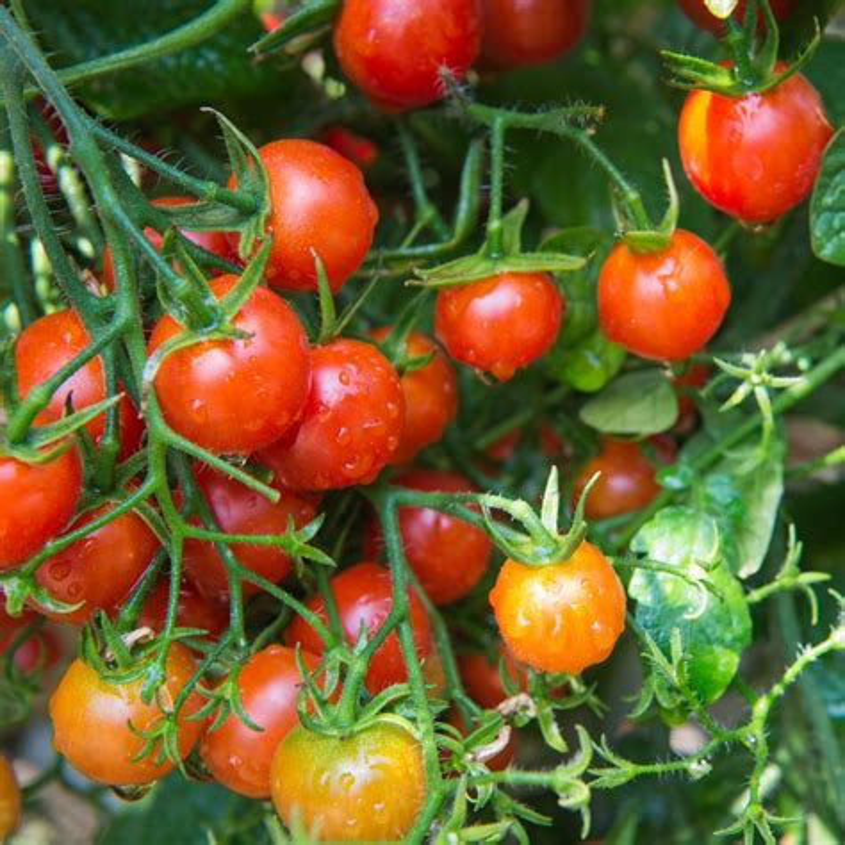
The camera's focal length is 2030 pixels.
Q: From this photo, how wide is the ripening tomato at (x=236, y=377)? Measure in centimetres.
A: That'd be about 2.7 centimetres.
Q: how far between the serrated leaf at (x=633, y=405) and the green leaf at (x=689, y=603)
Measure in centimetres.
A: Close to 5.4 centimetres.
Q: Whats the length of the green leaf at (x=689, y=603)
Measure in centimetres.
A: It's 3.6 centimetres long.
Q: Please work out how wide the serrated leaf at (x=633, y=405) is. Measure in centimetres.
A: Somewhere near 1.3 centimetres.
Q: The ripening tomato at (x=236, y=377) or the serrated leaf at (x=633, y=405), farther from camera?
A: The serrated leaf is further away.
